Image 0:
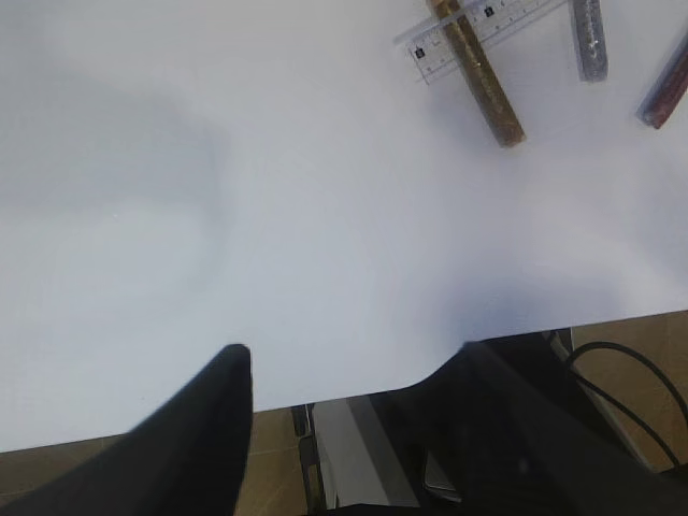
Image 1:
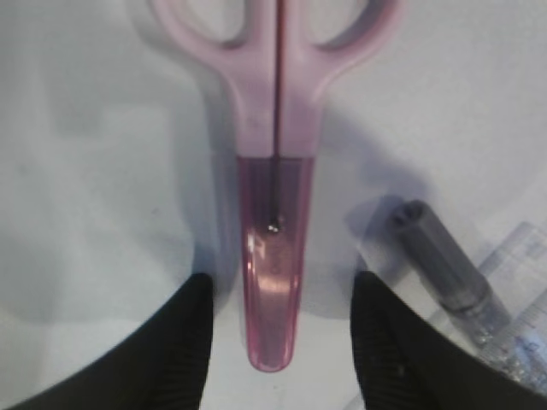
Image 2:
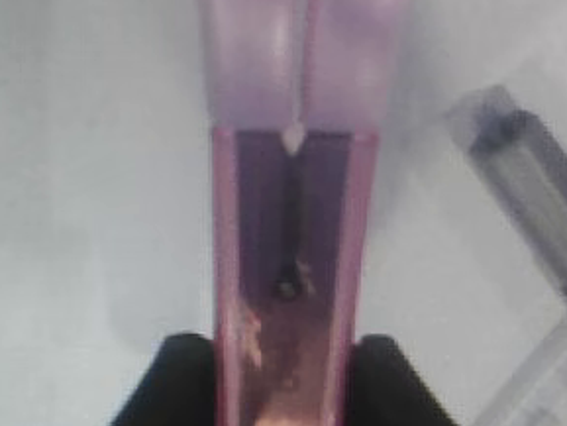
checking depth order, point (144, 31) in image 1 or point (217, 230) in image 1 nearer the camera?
point (144, 31) in image 1
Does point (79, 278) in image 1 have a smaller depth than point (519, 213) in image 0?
Yes
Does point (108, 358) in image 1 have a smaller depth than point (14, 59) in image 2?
Yes
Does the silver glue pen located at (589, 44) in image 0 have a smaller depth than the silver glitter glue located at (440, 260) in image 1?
No
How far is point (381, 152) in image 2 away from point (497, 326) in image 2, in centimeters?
3.9
